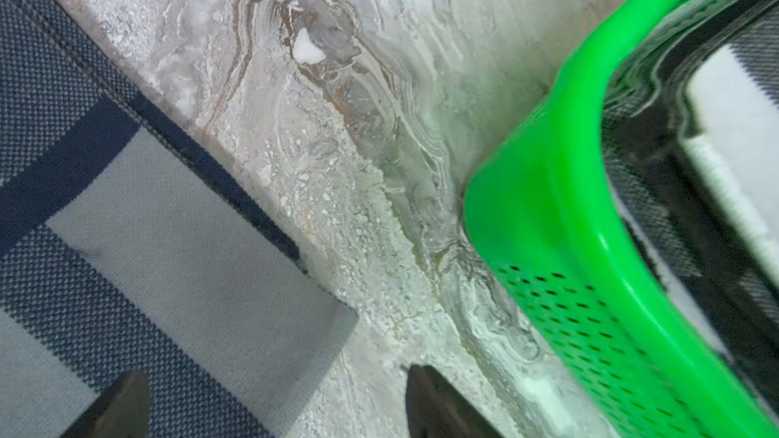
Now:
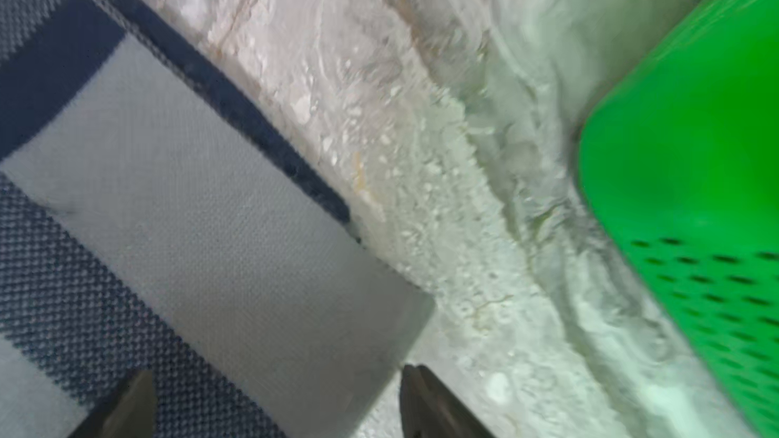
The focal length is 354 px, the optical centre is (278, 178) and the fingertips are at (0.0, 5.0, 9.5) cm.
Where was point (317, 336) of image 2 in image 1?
[275, 342]
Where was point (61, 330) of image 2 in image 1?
[89, 341]
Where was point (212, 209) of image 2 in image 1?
[200, 250]
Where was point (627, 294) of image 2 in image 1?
[505, 310]
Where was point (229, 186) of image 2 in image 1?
[212, 234]
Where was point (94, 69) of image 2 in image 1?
[116, 152]
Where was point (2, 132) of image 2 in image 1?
[49, 197]
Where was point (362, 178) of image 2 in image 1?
[310, 226]
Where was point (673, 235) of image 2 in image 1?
[514, 263]
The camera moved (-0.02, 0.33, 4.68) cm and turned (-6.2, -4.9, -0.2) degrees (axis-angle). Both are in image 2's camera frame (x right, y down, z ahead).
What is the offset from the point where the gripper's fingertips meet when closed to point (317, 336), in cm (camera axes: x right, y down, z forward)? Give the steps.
Same point in image 1: (275, 342)
Lens distortion: small, but non-square pixels can throw off triangulation
Estimated depth ≈ 10.7 cm
Right of the camera ≈ 1.2 cm
Down from the camera ≈ 4.5 cm
From the fingertips = (right, down, depth) - fingertips = (1.2, 4.5, 10.7) - (0.0, 5.0, 9.5) = (1.2, -0.5, 1.2) cm
Between the fingers? maybe
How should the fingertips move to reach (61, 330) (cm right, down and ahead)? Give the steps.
Same point in image 1: (89, 341)
Lens distortion: small
Corrected for the turn = (89, 341) rotated by (6.2, 4.9, 0.2) degrees = (133, 291)
Shift in x = 133 - 61 = 72 px
Pixels from centre = 133 - 278 = -145 px
Depth = (focal length × move right - pixels from centre × move ahead) / shift = (354 × (-0.02) - (-145) × 4.68) / 72 = (-7.08 - (-678.6)) / 72 = 671.52 / 72 = 9.3 cm
Right of the camera ≈ -5.7 cm
Down from the camera ≈ 3.7 cm
From the fingertips = (right, down, depth) - fingertips = (-5.7, 3.7, 9.3) - (0.0, 5.0, 9.5) = (-5.7, -1.3, -0.2) cm
Between the fingers? no
